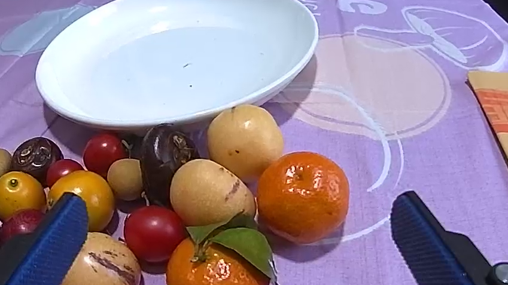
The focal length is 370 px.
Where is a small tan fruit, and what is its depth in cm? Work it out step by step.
Location: (125, 170)
Edges: (122, 158), (126, 200)
Span in pixels = sqrt((126 - 122)**2 + (200 - 158)**2) = 42 px
Actual span ~ 2.5 cm
Distance = focal length * actual span / span in pixels = 370 * 2.5 / 42 = 22.0 cm
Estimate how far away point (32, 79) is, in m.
0.356
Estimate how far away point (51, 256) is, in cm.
8.2
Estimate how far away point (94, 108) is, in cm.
28.5
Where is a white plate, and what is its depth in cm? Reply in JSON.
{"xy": [182, 52], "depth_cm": 35.1}
